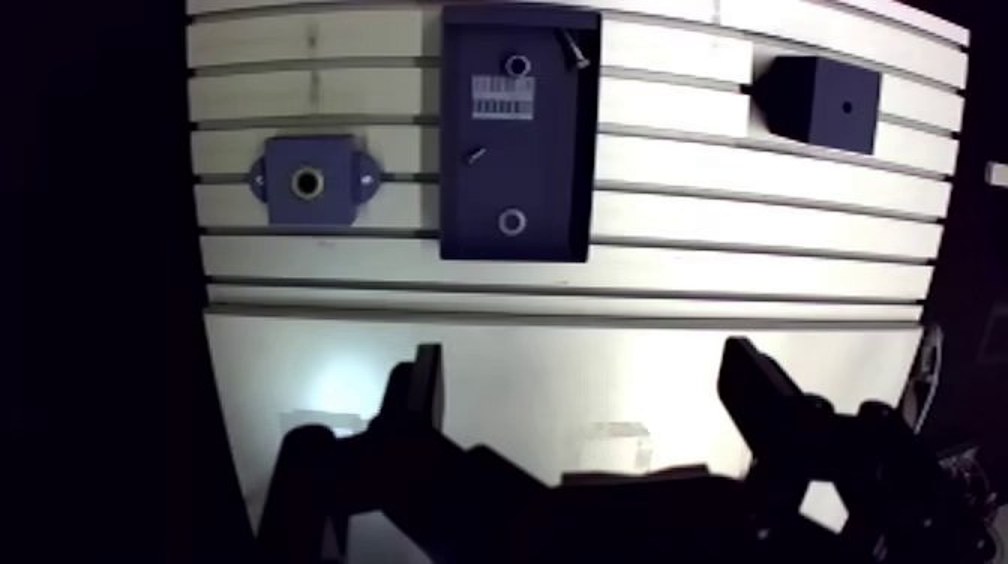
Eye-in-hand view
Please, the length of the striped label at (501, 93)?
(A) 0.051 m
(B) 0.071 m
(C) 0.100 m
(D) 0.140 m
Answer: (A)
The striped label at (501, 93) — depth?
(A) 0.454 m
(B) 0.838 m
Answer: (A)
